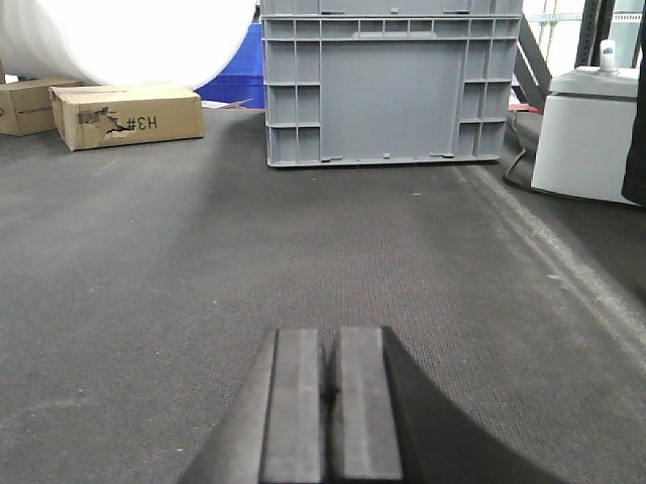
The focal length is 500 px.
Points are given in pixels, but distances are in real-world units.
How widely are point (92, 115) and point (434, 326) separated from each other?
0.777 meters

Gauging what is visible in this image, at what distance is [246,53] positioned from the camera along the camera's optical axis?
1.581m

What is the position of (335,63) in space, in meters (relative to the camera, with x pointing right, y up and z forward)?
(0.020, 0.245, 0.751)

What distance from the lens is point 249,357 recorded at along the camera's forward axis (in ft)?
1.189

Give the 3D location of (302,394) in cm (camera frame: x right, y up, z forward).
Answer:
(-0.3, -2.9, 8.5)

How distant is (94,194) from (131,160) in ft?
0.565

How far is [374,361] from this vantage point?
94 millimetres

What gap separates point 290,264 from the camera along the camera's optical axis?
19.74 inches

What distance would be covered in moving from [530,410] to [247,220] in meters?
0.393

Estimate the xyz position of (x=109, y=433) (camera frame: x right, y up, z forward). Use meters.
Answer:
(-0.126, -0.123, 0.298)

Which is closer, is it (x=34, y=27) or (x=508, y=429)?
(x=508, y=429)

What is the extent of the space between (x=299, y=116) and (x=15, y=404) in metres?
0.560

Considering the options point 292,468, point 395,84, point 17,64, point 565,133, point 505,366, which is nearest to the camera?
point 292,468

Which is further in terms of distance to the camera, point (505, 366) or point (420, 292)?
point (420, 292)

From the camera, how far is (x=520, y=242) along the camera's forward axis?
21.47 inches

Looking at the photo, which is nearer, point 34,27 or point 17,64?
point 34,27

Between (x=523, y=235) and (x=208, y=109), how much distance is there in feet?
3.247

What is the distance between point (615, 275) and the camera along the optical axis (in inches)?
18.68

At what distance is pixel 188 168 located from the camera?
0.820 meters

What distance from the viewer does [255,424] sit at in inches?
3.12

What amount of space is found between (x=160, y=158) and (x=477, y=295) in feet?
2.072

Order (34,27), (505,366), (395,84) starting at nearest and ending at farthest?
(505,366) → (395,84) → (34,27)

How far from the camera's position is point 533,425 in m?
0.301
